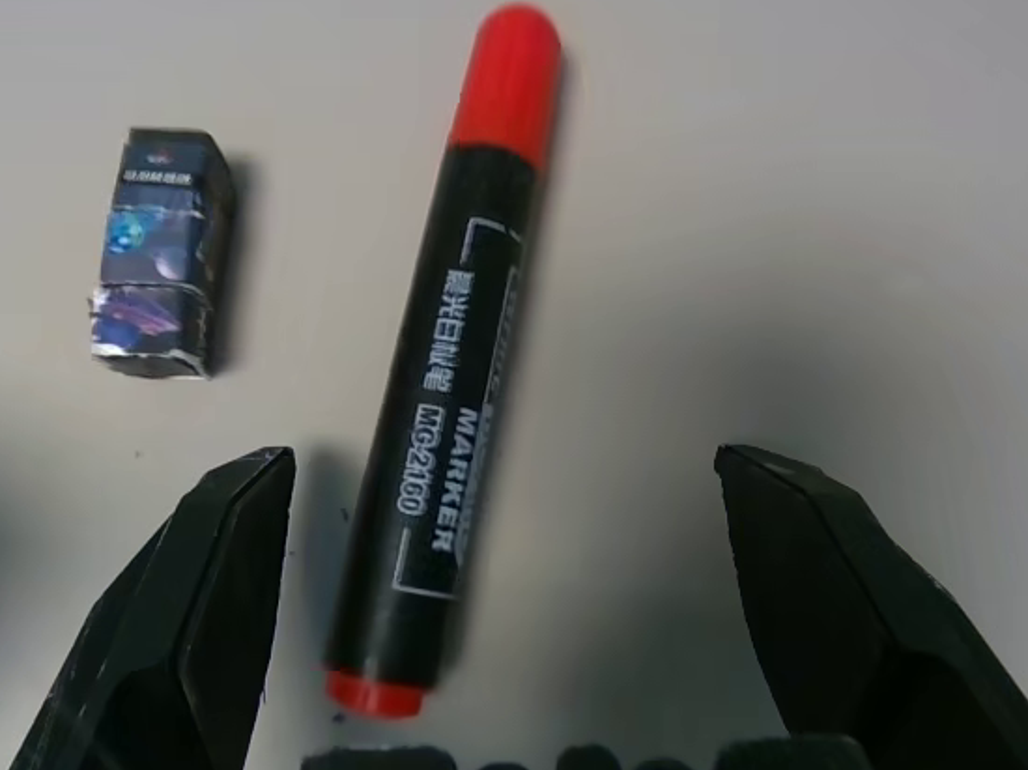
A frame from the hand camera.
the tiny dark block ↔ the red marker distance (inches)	2
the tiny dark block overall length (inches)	2
